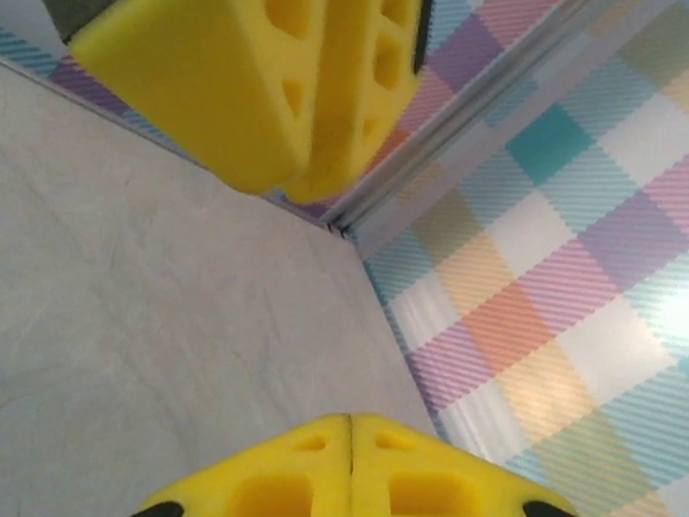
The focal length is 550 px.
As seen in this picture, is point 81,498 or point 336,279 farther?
point 336,279

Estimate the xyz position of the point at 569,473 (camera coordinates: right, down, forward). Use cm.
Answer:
(23.3, 22.3, 57.0)

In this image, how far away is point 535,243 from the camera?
674 mm

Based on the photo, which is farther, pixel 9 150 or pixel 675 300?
pixel 675 300

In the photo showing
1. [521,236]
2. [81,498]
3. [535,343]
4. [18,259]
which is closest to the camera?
[81,498]

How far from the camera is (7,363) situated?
12.17 inches

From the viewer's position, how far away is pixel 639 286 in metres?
0.583

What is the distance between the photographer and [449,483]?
7.1cm

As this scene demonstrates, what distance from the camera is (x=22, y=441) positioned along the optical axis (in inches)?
11.37

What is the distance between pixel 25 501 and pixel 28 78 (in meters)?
0.400

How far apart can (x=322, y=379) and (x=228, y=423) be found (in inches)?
5.60

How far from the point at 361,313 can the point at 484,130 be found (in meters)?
0.325

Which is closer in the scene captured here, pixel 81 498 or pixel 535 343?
pixel 81 498

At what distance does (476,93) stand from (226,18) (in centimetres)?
75.7

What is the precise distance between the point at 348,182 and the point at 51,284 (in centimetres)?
32.8

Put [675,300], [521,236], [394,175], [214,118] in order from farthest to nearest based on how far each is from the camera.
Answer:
[394,175] > [521,236] > [675,300] > [214,118]

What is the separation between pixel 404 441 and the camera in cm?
8.0

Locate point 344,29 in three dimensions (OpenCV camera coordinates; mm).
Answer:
(0, -44, 103)

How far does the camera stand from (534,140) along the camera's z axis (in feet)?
2.368

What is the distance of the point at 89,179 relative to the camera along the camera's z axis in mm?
461

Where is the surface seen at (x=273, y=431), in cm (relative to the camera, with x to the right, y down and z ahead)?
(-5.6, 13.7, 43.6)

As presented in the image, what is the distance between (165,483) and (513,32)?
2.227 ft

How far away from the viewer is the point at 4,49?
1.768ft
